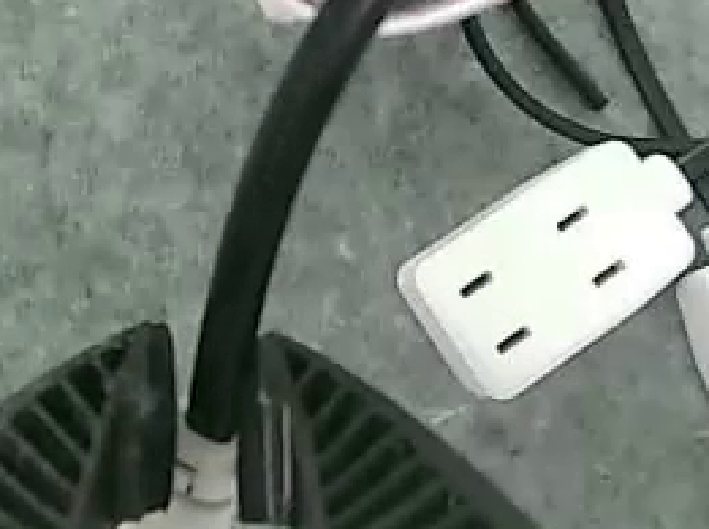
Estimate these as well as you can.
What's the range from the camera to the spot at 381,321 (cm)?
23.8 cm.
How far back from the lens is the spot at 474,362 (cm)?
It's roughly 21.8 cm from the lens.
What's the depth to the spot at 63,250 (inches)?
About 9.0 in from the camera.
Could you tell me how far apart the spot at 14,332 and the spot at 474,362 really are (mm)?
The distance is about 84 mm.
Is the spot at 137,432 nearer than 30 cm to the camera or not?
Yes
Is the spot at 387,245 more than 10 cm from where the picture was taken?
Yes
